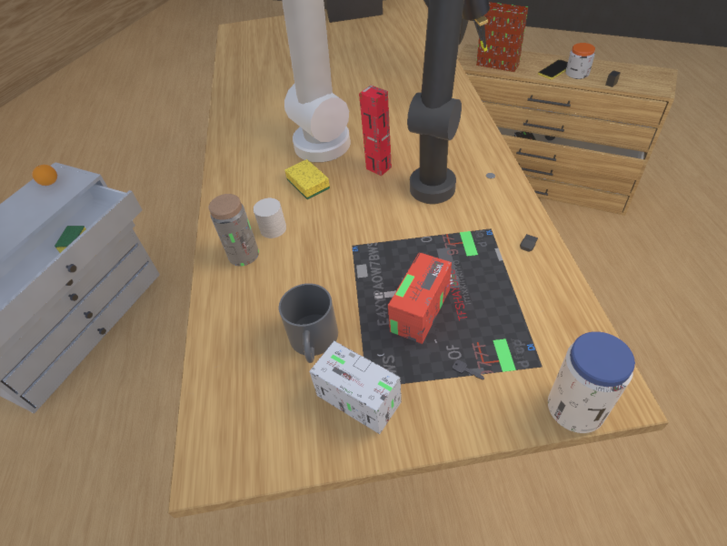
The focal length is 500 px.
<question>The box located at (x=375, y=129) or the point at (x=441, y=93): which one is nearer the camera?</question>
<answer>point at (x=441, y=93)</answer>
<question>I need to know which is nearer the camera, the cylinder located at (x=270, y=217) or the jar located at (x=591, y=381).</question>
<answer>jar</answer>
<question>How far is the point at (x=680, y=515) to the cylinder located at (x=270, y=217) in cm? Leave out the unit.</question>
<answer>141.4</answer>
<question>Is the point at (x=1, y=271) nearer the camera than the sponge located at (x=307, y=179), or is it the reverse?</question>
<answer>sponge located at (x=307, y=179)</answer>
